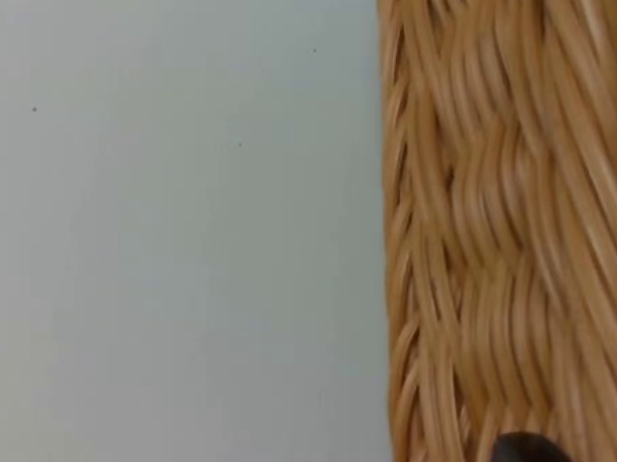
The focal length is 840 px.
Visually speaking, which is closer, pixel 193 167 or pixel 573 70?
pixel 573 70

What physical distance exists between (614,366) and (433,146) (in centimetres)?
5.3

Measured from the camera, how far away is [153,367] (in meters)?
0.236

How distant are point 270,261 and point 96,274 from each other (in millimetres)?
54

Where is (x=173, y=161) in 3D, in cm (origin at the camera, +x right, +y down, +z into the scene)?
(-4.0, -2.1, 25.1)

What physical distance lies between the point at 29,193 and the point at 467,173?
139 millimetres

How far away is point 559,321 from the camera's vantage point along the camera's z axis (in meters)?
0.117

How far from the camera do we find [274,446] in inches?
9.88

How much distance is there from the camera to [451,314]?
13.6 centimetres

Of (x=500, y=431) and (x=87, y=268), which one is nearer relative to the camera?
(x=500, y=431)

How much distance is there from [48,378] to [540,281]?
0.483 ft

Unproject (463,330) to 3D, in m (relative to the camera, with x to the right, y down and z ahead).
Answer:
(0.024, 0.015, 0.131)

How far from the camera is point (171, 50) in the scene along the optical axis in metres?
0.257

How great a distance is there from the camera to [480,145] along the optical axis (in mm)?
135

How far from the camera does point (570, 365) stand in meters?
0.113

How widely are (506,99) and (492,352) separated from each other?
0.039 m

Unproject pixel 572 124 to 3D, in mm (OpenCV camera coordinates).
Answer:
(36, -15, 118)

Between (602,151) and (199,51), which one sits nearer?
(602,151)

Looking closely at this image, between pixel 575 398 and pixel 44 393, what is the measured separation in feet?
0.504

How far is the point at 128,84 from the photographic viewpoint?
0.248 meters

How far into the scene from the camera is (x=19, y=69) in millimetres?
236
